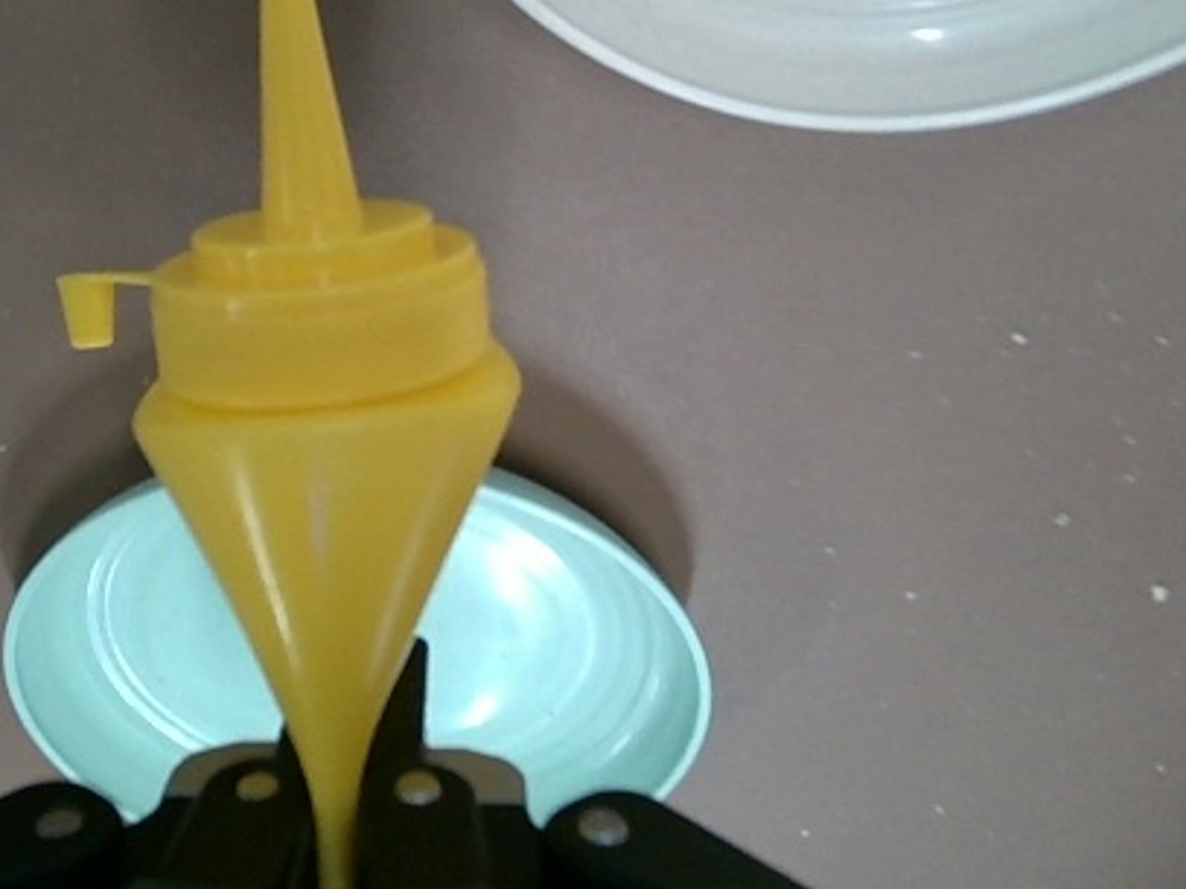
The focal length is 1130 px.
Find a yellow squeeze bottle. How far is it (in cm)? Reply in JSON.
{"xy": [327, 406], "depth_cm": 11.9}
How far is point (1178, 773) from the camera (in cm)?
37.4
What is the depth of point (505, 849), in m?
0.113
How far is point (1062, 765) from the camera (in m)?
0.372
